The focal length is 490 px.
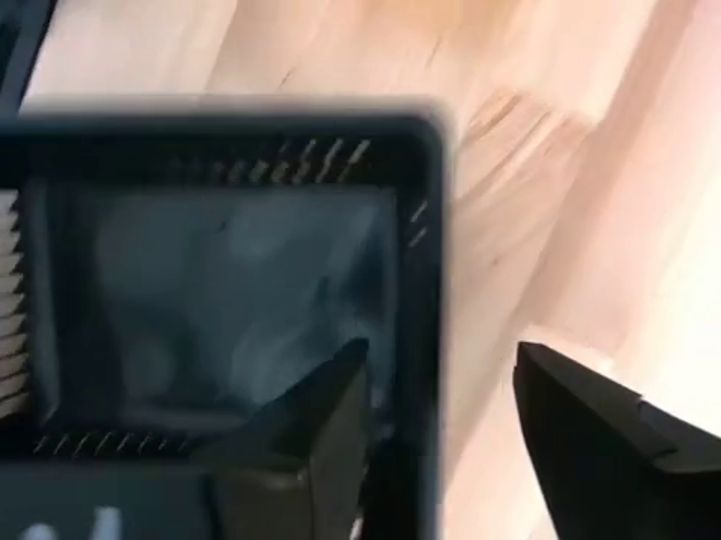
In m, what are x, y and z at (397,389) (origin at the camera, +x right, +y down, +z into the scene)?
(0.015, 0.046, 0.185)

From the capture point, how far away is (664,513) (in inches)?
2.13

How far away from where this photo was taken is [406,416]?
0.187 meters

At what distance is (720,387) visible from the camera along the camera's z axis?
18.5cm

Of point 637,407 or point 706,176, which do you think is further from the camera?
point 706,176

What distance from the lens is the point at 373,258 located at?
7.01 inches

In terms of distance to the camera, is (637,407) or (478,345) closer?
(637,407)

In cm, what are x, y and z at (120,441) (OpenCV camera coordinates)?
(-9.0, 6.5, 19.1)

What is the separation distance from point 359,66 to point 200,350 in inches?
4.63

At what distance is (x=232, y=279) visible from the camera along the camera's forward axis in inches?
7.12

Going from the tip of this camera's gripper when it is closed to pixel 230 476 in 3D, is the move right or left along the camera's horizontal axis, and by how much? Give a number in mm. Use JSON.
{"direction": "left", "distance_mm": 30}

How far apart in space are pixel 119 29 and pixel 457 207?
132 mm

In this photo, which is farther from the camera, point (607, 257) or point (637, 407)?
point (607, 257)

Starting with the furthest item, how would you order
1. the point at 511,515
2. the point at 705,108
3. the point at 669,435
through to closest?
the point at 511,515 > the point at 705,108 > the point at 669,435

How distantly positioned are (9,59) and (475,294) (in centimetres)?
17.8

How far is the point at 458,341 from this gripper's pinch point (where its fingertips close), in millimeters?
80

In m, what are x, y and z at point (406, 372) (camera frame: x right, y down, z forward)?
(0.018, 0.039, 0.184)

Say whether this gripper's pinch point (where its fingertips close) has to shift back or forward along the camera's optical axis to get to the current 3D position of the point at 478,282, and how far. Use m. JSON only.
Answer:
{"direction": "forward", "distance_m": 0.074}

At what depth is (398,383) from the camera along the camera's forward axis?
185 mm

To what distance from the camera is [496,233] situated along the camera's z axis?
0.179 m

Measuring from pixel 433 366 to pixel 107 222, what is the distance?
0.421 feet

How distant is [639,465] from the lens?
59mm

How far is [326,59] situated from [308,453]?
148 mm

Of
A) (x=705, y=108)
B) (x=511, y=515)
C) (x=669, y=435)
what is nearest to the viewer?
(x=669, y=435)

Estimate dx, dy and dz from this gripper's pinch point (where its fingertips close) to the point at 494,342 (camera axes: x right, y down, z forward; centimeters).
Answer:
(3.2, 0.9, 7.7)

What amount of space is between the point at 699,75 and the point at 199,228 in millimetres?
192

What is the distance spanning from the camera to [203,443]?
0.190 meters
